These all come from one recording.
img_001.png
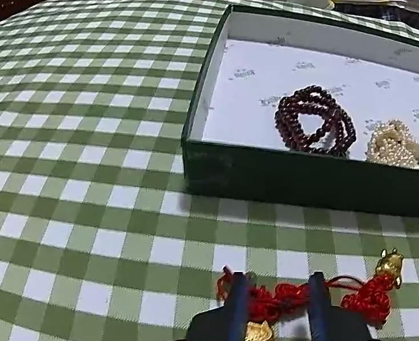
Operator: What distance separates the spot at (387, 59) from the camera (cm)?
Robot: 31.3
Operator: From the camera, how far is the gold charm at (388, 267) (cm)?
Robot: 14.5
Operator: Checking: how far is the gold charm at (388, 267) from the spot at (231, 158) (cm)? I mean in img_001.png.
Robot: 9.1
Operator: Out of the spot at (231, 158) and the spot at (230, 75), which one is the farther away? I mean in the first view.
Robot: spot at (230, 75)
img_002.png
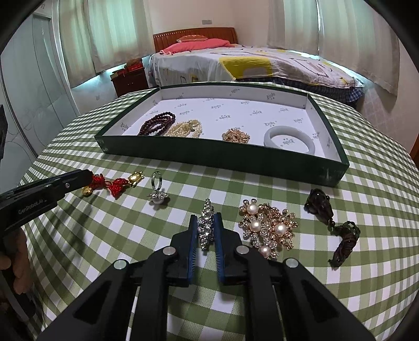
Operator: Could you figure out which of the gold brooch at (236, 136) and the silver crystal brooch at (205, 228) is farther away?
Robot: gold brooch
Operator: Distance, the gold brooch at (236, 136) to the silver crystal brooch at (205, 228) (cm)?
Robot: 12.7
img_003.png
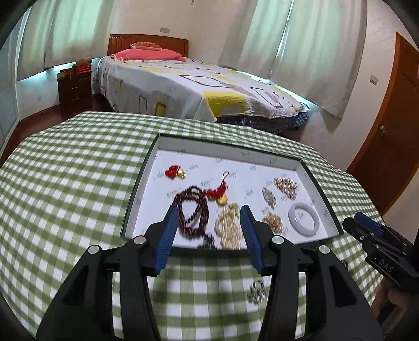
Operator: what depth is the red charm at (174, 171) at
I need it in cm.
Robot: 26.1
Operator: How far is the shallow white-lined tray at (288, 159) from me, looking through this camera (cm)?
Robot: 34.5
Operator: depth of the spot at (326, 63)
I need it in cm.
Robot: 99.8
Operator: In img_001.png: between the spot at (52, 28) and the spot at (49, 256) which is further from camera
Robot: spot at (52, 28)
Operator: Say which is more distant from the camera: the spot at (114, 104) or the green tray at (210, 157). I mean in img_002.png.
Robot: spot at (114, 104)
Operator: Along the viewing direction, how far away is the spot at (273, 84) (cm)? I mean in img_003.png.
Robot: 154.6
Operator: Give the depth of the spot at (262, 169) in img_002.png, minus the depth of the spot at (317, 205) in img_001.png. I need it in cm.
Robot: -2.4
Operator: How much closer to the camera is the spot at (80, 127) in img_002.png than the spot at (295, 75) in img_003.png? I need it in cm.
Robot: 92.1
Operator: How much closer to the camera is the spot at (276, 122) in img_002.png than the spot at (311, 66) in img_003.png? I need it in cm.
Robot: 89.3
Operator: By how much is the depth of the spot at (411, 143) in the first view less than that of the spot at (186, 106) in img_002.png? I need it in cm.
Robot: 8.1
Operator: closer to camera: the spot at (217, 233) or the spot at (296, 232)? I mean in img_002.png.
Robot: spot at (217, 233)
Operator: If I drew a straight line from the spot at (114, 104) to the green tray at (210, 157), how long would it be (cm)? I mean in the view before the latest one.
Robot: 46.7
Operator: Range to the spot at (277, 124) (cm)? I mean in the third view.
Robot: 100.2
